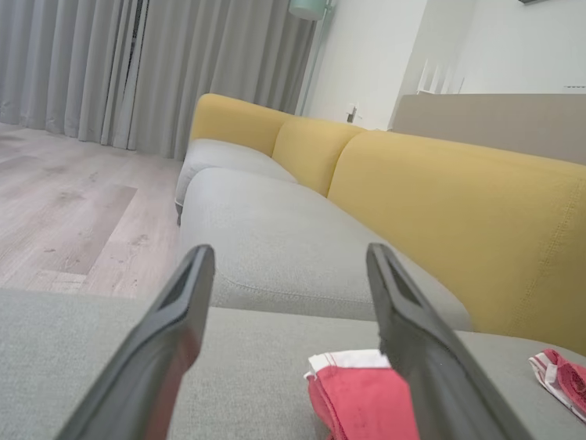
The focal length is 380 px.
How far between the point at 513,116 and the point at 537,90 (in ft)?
1.26

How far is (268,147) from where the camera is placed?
9.231 feet

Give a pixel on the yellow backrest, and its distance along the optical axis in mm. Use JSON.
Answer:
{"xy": [476, 225], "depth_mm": 885}

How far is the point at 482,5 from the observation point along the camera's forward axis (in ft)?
6.10

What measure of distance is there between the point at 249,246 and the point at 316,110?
254.9cm

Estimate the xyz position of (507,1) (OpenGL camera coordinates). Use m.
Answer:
(0.961, 0.979, -1.714)

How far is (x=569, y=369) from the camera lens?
1.388 feet

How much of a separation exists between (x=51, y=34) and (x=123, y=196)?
2012 mm

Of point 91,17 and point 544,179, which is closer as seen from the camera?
point 544,179

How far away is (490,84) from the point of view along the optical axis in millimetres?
1730

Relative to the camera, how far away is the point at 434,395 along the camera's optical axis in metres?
0.07

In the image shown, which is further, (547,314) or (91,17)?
(91,17)

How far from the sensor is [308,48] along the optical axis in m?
3.58

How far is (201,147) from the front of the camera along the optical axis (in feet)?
7.04

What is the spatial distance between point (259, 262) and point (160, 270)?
2.425ft

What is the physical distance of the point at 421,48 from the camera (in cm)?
188.2

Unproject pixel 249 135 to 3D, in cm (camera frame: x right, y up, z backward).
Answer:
(-32.0, 61.6, -278.6)

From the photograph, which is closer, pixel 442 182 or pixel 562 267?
pixel 562 267
